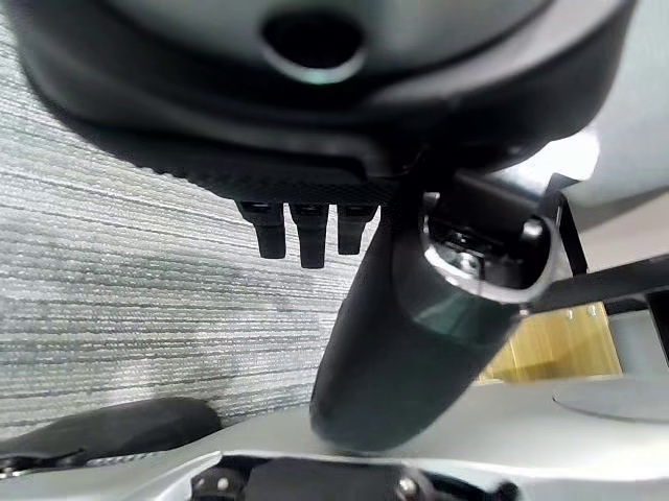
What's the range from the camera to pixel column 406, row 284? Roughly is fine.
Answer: 52 millimetres
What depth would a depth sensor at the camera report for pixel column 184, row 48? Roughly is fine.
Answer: 41 millimetres
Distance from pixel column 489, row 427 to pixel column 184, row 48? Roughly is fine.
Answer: 120 millimetres
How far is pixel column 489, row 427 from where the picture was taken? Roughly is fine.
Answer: 101 millimetres
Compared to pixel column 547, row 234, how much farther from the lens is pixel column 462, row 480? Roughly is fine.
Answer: 25 millimetres
